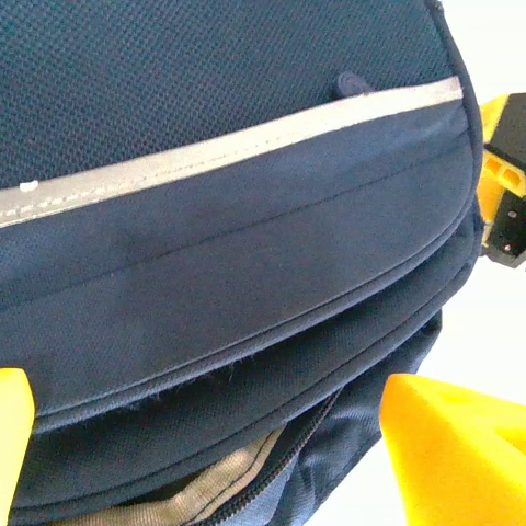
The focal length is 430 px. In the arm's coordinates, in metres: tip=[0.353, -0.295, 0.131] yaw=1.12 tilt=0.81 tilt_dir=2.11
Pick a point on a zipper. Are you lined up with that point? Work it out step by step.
Zipper: pixel (241, 501)
Where the gripper would land if it went straight down: (174, 384)
Offset right in the picture: about 0.021 m
Offset up in the picture: about -0.032 m
Picture right, in the arm's axes = (cos(yaw), sin(yaw)) = (cos(1.12), sin(1.12)) = (0.436, 0.900)
Picture up, in the arm's axes = (-sin(yaw), cos(yaw)) = (-0.900, 0.436)
Move = offset right * picture right + offset up * picture up = 0.021 * (0.436, 0.900) + (-0.032) * (-0.900, 0.436) = (0.038, 0.005) m
Target = tip + move = (0.353, -0.295) + (0.038, 0.005) = (0.391, -0.290) m
Length of the move = sqrt(0.038^2 + 0.005^2) = 0.038 m
Lined up (within 0.02 m)? 0.038 >= 0.02, so no
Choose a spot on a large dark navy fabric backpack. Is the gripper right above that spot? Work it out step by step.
Large dark navy fabric backpack: pixel (195, 213)
Where the gripper would land if it went straight down: (174, 384)
Offset right in the picture: about 0.006 m
Offset up in the picture: about 0.046 m
Picture right, in the arm's axes = (cos(yaw), sin(yaw)) = (cos(1.12), sin(1.12)) = (0.436, 0.900)
Picture up, in the arm's axes = (-sin(yaw), cos(yaw)) = (-0.900, 0.436)
Move = offset right * picture right + offset up * picture up = 0.006 * (0.436, 0.900) + 0.046 * (-0.900, 0.436) = (-0.039, 0.025) m
Target = tip + move = (0.353, -0.295) + (-0.039, 0.025) = (0.314, -0.270) m
Length of the move = sqrt((-0.039)^2 + 0.025^2) = 0.046 m
Lined up (within 0.02 m)? 0.046 >= 0.02, so no
